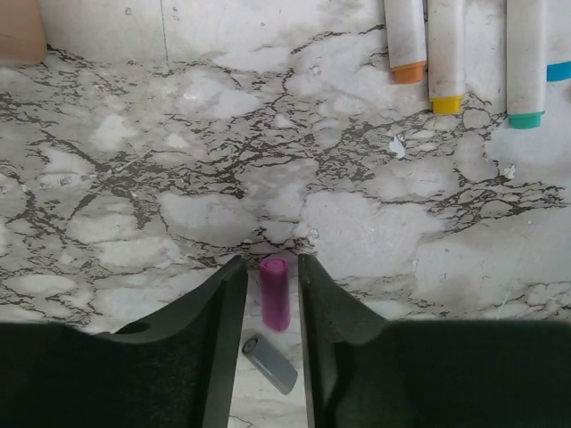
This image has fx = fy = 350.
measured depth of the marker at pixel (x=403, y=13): 0.12 meters.
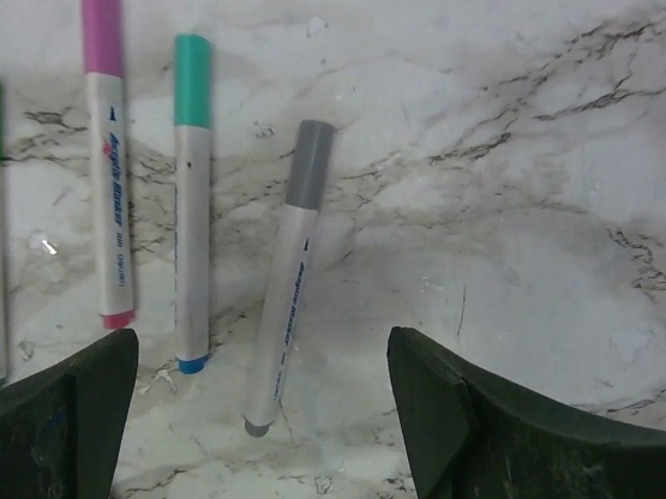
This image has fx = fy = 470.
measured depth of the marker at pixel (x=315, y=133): 0.17 meters.
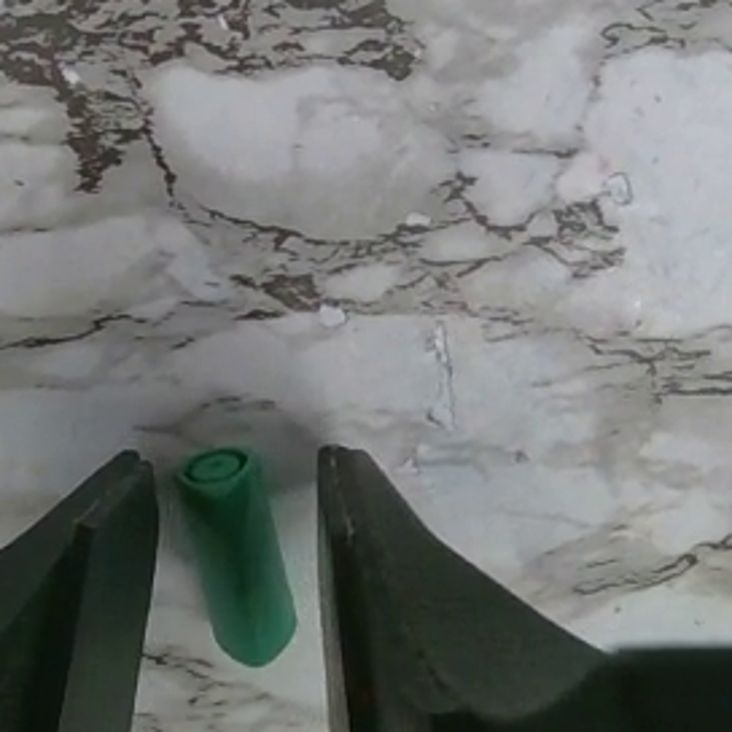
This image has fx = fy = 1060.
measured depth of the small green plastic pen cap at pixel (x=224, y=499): 0.15 meters.
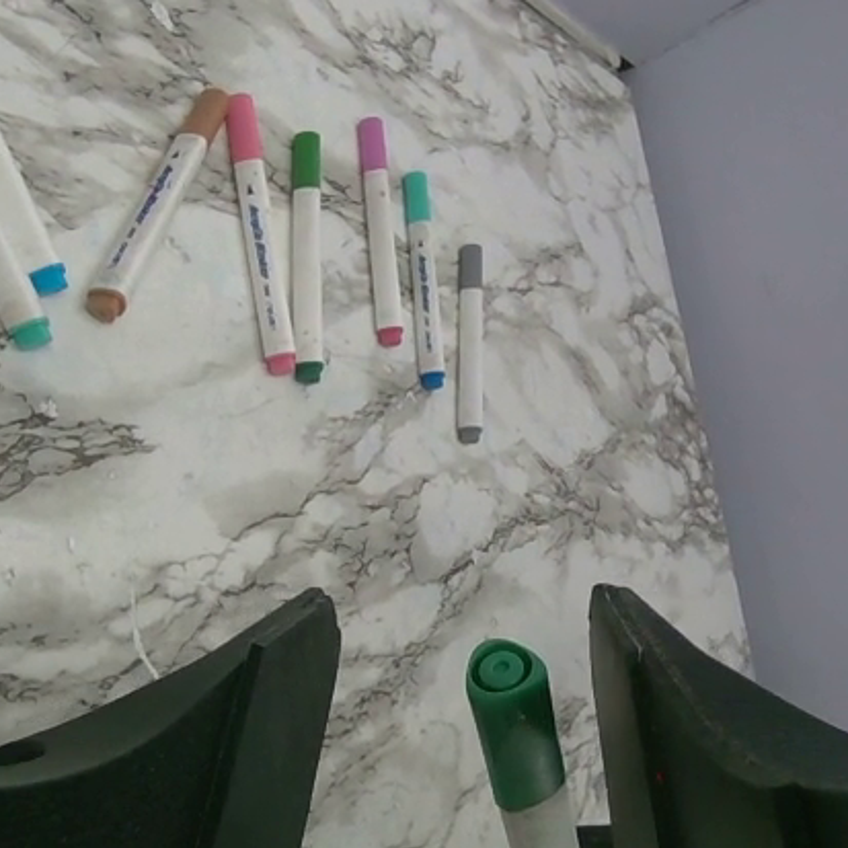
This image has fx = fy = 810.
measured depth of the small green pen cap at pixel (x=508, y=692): 0.12 meters.
